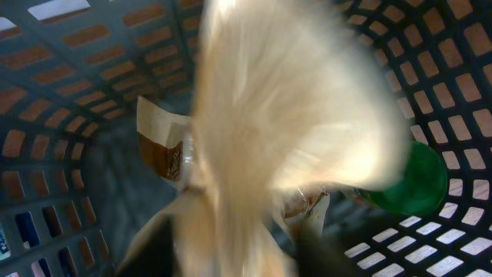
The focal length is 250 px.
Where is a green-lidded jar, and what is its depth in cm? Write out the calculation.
Position in the image: (413, 197)
Opposite edges: (380, 208), (443, 161)
Size in pixels = √((443 − 380)² + (208 − 161)²) = 79 px
Real size ≈ 6.9 cm
Distance = focal length × real size ÷ size in pixels = 250 × 6.9 ÷ 79 = 21.8 cm
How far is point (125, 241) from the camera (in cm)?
26.2
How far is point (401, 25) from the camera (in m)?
0.255
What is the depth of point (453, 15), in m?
0.211
